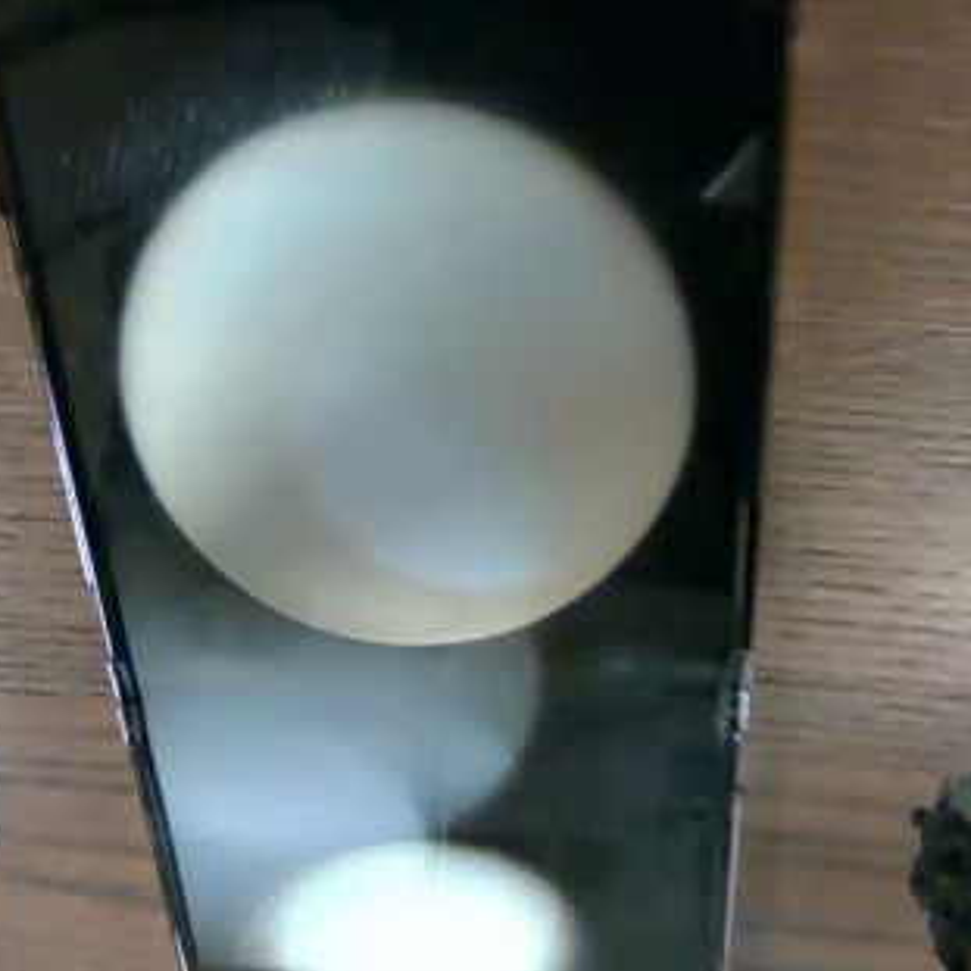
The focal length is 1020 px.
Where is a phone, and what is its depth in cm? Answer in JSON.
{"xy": [444, 807], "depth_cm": 12.4}
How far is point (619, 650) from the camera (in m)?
0.12
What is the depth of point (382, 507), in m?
0.10
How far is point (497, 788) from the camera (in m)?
0.12
